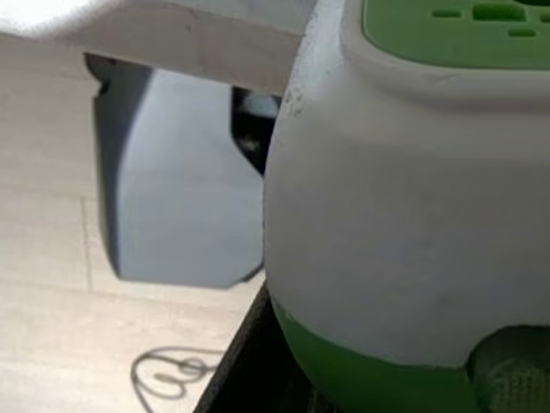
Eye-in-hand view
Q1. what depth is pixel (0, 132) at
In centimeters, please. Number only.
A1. 125.6

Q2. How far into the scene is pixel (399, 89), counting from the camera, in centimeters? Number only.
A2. 7.2

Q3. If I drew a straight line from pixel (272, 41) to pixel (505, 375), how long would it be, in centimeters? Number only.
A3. 13.2

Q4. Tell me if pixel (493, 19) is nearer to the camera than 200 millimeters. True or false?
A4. True.

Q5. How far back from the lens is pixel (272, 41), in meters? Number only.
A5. 0.191

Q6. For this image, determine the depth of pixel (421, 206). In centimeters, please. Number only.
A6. 7.0

